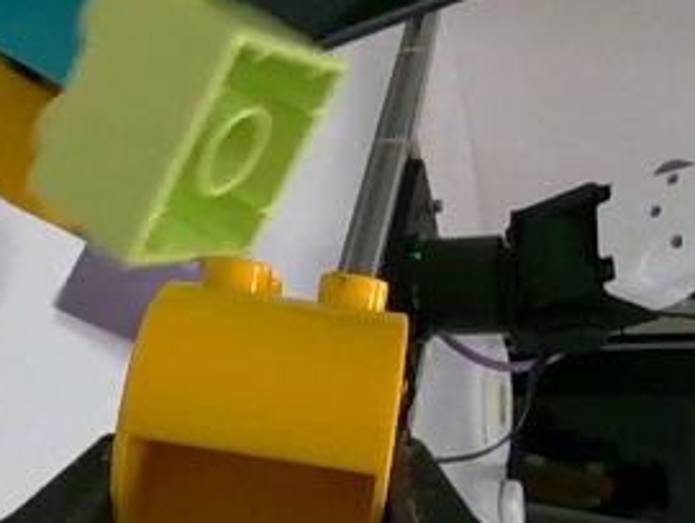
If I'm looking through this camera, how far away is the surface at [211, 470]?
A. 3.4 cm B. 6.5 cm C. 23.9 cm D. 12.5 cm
D
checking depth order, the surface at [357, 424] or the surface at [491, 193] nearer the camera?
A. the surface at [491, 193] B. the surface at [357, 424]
B
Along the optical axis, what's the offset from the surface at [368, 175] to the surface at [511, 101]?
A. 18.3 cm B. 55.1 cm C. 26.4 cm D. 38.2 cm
C
